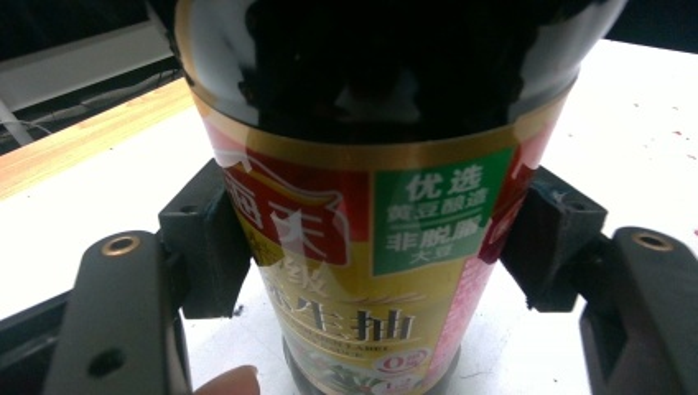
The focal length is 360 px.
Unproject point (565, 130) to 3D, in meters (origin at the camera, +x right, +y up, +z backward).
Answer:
(0.157, 0.049, -0.257)

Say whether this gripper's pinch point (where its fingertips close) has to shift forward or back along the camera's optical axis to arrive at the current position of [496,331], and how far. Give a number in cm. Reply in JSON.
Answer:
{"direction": "forward", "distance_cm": 4.8}

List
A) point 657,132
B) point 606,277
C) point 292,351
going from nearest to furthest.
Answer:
point 606,277 → point 292,351 → point 657,132

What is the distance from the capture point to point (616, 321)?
0.066 m

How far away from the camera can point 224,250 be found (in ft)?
0.251

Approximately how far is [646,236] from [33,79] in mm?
1643

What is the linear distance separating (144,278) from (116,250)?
0.041 ft

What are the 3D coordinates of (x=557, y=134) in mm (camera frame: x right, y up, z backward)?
(150, 46, -256)

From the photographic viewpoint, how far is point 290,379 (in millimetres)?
144

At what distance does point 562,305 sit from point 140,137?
29.3 centimetres

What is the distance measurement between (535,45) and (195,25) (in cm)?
3.6

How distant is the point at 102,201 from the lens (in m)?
0.225

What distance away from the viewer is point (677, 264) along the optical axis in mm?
62

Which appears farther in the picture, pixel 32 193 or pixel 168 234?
pixel 32 193

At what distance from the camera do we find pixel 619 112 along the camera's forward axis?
0.271 meters

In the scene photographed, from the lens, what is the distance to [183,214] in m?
0.069

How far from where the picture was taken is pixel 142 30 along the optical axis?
1.434 meters

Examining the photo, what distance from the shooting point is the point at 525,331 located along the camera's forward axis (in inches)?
6.10

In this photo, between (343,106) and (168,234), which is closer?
(343,106)

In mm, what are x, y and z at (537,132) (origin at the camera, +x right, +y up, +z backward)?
(25, 9, -48)

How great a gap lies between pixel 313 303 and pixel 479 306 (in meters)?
0.123

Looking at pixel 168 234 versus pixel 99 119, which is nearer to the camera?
pixel 168 234

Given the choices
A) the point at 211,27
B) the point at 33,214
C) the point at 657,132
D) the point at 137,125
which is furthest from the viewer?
the point at 137,125

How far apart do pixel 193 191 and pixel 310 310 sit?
3.6cm

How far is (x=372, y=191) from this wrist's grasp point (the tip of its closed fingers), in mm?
63

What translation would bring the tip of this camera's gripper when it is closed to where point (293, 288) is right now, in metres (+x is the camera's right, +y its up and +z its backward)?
(-0.015, -0.021, 0.043)

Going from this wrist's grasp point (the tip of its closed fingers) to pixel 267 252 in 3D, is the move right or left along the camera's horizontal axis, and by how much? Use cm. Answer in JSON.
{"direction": "left", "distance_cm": 1.9}
